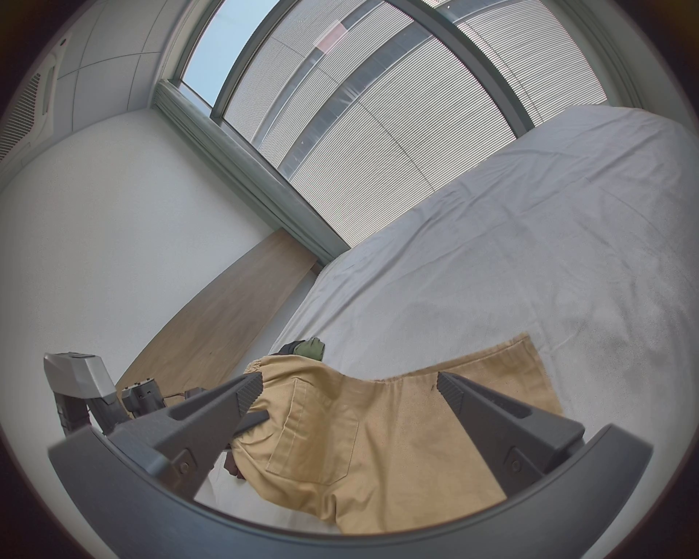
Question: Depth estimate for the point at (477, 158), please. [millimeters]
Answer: 815

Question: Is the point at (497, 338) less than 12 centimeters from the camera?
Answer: No

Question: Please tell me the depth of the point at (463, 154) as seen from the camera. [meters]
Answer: 0.834

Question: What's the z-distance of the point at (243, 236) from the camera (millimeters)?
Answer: 1205

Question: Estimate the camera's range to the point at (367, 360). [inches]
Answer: 14.9

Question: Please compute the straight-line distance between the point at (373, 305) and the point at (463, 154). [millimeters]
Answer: 1010

